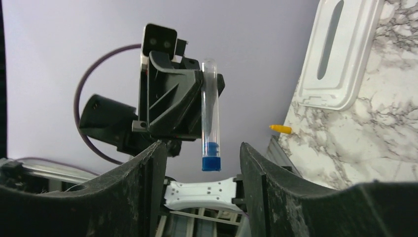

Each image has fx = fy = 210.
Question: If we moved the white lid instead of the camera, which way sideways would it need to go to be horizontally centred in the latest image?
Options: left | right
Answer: left

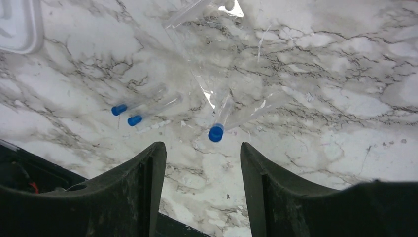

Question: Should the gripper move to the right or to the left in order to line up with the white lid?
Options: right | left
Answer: left

